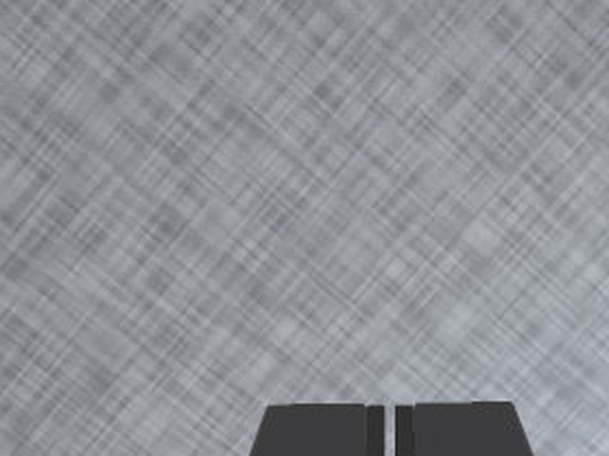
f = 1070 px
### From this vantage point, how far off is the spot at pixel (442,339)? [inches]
It's about 11.4 inches away.

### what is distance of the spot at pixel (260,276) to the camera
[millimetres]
Somewhere near 288 millimetres.

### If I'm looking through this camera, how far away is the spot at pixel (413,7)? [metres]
About 0.278 metres from the camera.

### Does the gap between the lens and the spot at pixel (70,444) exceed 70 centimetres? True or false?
false

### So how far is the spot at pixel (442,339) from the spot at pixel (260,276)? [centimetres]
roughly 5.2 centimetres

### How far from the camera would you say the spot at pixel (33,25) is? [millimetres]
The depth is 279 millimetres.

